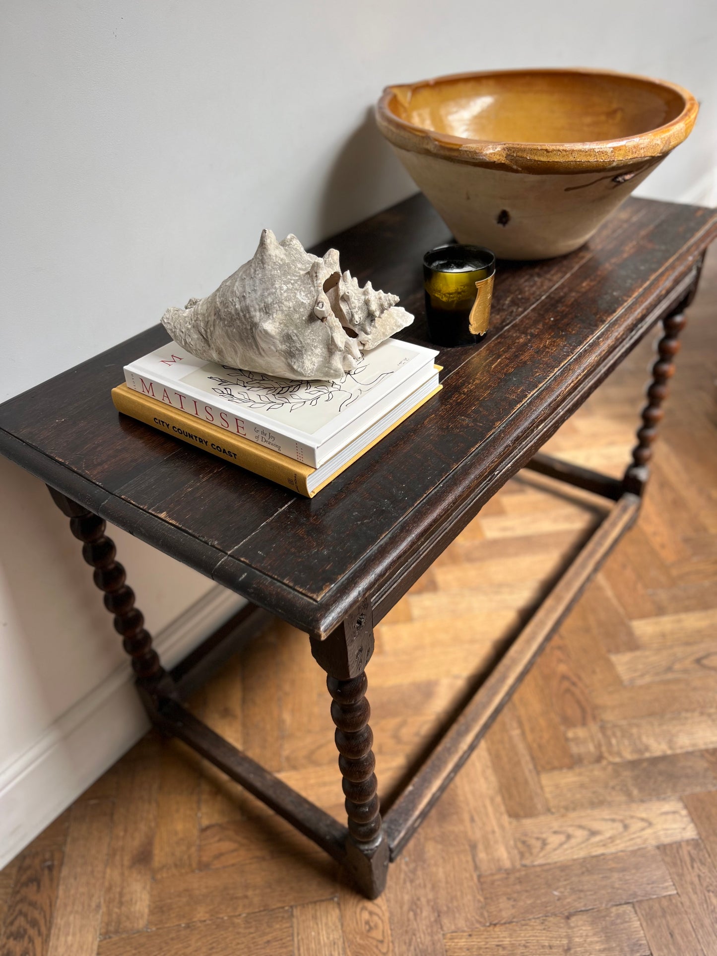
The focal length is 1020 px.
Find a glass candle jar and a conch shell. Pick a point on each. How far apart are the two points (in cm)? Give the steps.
Glass candle jar: pixel (458, 292), depth ≈ 107.0 cm
Conch shell: pixel (288, 315), depth ≈ 95.2 cm
Difference in the image plane ≈ 17.6 cm
Depth difference = 107.0 − 95.2 = 11.8 cm
Total distance = √(difference in the image plane² + depth difference²) = √(17.6² + 11.8²) = 21.2 cm
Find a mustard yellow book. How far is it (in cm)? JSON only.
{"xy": [258, 452], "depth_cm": 95.0}
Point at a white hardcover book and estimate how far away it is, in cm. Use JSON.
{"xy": [285, 399], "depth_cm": 97.7}
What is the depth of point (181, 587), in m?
1.444
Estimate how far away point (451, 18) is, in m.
1.438
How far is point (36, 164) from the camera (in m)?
1.019
